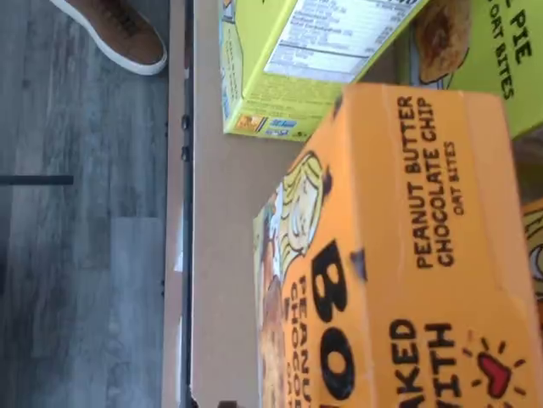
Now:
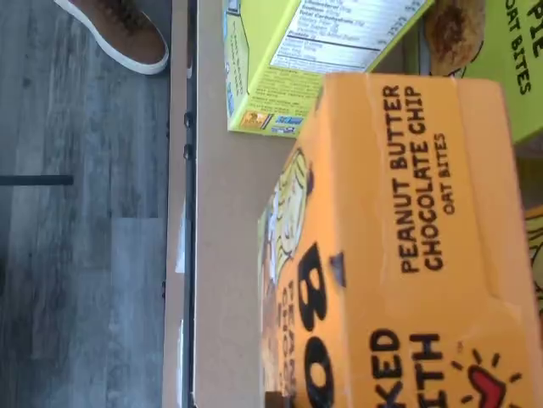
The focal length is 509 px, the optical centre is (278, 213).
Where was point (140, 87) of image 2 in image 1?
[139, 87]
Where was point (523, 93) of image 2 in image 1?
[506, 97]
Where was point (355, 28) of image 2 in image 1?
[344, 37]
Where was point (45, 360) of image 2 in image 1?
[45, 359]
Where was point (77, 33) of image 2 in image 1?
[76, 35]
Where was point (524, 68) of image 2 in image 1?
[508, 74]
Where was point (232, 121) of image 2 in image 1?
[228, 123]
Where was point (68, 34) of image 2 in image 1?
[67, 36]
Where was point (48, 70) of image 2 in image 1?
[48, 71]
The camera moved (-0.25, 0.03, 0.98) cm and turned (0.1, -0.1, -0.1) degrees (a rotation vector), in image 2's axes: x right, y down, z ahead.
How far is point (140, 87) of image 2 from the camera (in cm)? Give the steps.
In image 1: (139, 87)
Lens distortion: small
Without the rotation = (139, 87) rotated by (-0.1, 0.1, 0.1) degrees = (140, 88)
Parallax in y = 88 - 87 = 1 px, too small to triangulate
Depth by eye: about 104.7 cm
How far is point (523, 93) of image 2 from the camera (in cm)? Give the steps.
In image 1: (506, 97)
Lens distortion: small
Without the rotation = (506, 97) rotated by (-0.1, 0.1, 0.1) degrees = (507, 98)
Parallax in x = 507 - 523 = -16 px
Pixels from centre = 507 - 278 = 229 px
Depth = (focal length * move right - pixels from centre * move ahead) / parallax = (509 * (-0.25) - 229 * 0.98) / (-16) = (-127.25 - 224.42) / (-16) = -351.67 / (-16) = 22.0 cm
